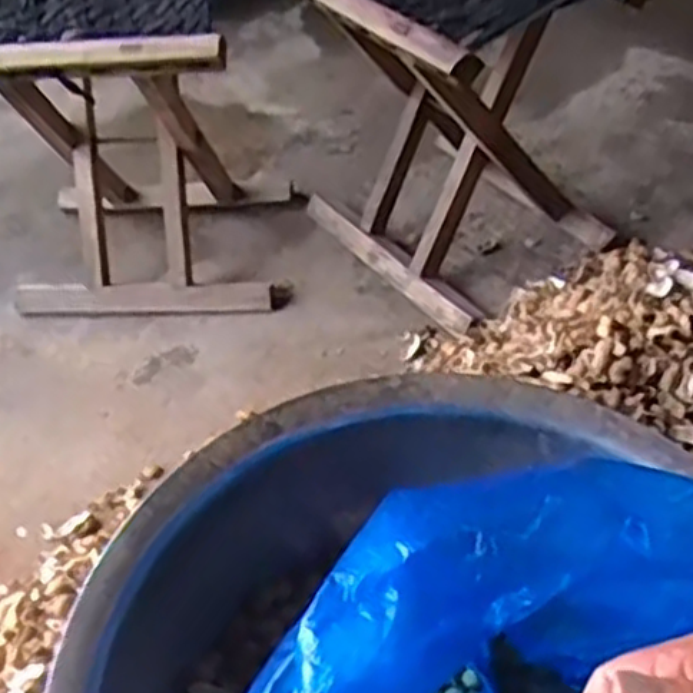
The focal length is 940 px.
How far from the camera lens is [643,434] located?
0.632 metres

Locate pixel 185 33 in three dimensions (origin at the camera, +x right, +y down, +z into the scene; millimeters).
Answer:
(-156, -301, 934)

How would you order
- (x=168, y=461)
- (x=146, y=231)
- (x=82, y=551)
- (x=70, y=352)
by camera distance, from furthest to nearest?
(x=146, y=231) > (x=70, y=352) > (x=168, y=461) > (x=82, y=551)

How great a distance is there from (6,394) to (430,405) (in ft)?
1.968

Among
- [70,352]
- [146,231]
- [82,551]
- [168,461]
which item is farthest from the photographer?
[146,231]

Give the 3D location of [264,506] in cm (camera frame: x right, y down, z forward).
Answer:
(-5.7, 11.1, 64.4)

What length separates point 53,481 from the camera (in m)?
0.965

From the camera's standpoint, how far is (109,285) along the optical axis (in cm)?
112.6

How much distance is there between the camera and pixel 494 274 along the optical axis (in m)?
1.097

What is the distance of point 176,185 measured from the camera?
1.103 meters

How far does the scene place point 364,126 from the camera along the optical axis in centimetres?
133.9

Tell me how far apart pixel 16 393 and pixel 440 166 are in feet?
2.007

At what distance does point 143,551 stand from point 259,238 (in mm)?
674

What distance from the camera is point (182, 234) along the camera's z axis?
1115 millimetres

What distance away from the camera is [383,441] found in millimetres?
661

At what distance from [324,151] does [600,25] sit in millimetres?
404

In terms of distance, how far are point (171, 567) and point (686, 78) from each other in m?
1.009

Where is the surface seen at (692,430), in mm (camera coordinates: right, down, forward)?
(319, 78, 863)

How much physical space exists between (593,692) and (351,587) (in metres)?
0.129

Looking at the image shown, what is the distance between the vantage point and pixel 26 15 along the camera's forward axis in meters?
0.983

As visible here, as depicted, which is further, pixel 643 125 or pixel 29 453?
pixel 643 125

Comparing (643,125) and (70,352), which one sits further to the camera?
(643,125)

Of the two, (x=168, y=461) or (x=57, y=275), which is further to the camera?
(x=57, y=275)
